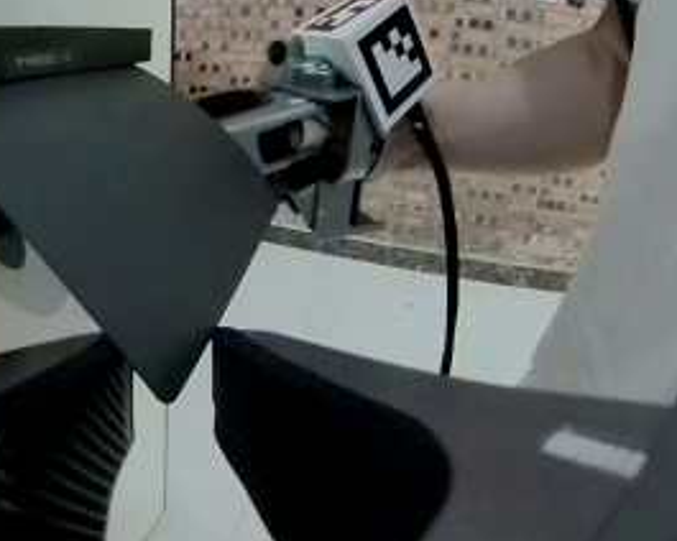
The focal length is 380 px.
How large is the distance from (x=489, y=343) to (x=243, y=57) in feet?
5.419

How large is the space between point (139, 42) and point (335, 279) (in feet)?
5.619

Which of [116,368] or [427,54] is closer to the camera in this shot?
[116,368]

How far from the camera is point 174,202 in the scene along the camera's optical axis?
0.358 ft

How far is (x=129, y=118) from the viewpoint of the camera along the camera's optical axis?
11.0 cm

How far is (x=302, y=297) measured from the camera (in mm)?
1729

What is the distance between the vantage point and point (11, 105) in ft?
0.272

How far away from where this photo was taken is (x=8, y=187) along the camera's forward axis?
0.234 feet

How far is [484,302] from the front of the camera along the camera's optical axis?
6.330 ft

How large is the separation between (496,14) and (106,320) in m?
1.970

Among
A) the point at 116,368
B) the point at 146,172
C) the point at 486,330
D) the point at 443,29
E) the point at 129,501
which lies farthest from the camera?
the point at 486,330

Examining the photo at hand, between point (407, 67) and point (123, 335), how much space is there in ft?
0.711

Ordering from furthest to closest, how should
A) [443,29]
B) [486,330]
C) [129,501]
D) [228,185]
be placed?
1. [486,330]
2. [443,29]
3. [129,501]
4. [228,185]

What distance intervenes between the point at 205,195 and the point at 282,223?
182.7 centimetres

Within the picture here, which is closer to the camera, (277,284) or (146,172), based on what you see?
(146,172)

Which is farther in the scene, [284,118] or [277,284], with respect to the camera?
[277,284]

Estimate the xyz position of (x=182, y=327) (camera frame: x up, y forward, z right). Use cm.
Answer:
(-1.7, 10.1, -4.0)

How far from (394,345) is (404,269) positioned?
453mm

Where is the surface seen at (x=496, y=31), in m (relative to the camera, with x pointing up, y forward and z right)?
(0.958, 1.580, 0.775)

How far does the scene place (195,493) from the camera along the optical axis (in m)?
0.999

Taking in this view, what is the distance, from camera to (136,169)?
102 mm

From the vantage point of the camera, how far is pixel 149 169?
106 mm

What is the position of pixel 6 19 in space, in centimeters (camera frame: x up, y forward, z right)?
(14.6, 13.6, -19.0)
